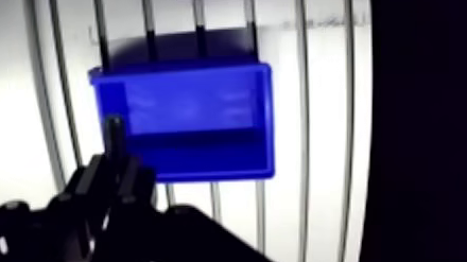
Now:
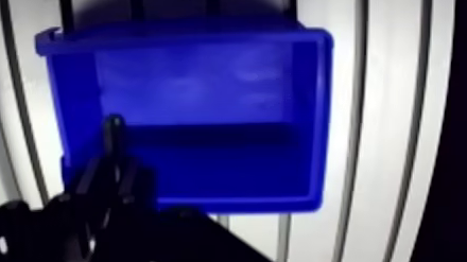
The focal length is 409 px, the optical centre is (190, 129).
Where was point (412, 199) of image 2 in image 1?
[355, 183]
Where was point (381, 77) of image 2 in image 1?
[320, 94]
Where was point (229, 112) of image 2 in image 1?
[216, 122]
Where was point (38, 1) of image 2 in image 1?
[84, 49]
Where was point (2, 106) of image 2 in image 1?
[56, 122]
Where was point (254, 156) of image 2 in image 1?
[232, 149]
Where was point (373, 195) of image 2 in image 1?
[323, 180]
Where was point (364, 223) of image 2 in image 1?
[320, 202]
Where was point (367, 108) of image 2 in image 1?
[312, 116]
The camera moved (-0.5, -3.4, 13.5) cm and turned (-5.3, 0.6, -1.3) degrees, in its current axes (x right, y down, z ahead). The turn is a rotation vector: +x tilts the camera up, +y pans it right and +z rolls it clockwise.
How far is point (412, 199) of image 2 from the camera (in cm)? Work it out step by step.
In image 1: (355, 183)
Lens distortion: too large to triangulate
Depth ≈ 29.8 cm
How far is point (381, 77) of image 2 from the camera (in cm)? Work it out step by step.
In image 1: (320, 94)
Lens distortion: too large to triangulate
Depth ≈ 26.1 cm
